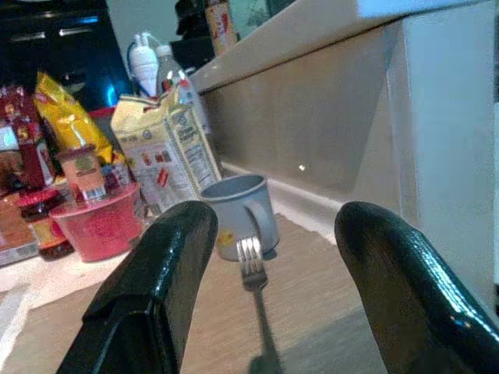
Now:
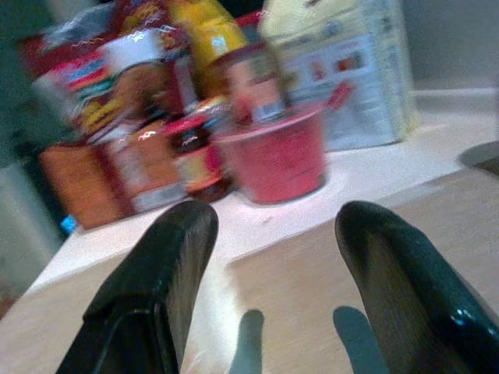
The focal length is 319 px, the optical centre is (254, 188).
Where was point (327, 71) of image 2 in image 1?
[151, 160]
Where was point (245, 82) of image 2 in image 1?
[76, 174]
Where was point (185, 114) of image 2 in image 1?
[44, 186]
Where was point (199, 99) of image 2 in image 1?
[57, 174]
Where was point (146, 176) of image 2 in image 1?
[3, 237]
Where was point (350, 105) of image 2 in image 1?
[171, 184]
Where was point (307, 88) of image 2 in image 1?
[143, 169]
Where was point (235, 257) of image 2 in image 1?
[43, 304]
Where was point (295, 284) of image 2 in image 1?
[63, 321]
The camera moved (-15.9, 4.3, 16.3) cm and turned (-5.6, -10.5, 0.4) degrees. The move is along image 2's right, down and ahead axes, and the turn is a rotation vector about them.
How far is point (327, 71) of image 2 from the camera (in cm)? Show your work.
In image 1: (151, 160)
Lens distortion: small
With the camera's turn undone = (151, 160) rotated by (5.6, 10.5, -0.4) degrees = (211, 130)
Disparity in x = 211 - 327 = -116 px
Pixels from centre = 211 - 254 = -43 px
Depth = (focal length × move right - pixels from centre × move ahead) / disparity = (319 × (-15.9) - (-43) × 16.3) / (-116) = (-5072.1 - (-700.9)) / (-116) = -4371.2 / (-116) = 37.7 cm
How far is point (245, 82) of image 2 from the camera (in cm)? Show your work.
In image 1: (76, 174)
Lens distortion: small
With the camera's turn undone = (76, 174) rotated by (5.6, 10.5, -0.4) degrees = (145, 146)
Disparity in x = 145 - 245 = -100 px
Pixels from centre = 145 - 254 = -109 px
Depth = (focal length × move right - pixels from centre × move ahead) / disparity = (319 × (-15.9) - (-109) × 16.3) / (-100) = (-5072.1 - (-1776.7)) / (-100) = -3295.4 / (-100) = 33.0 cm
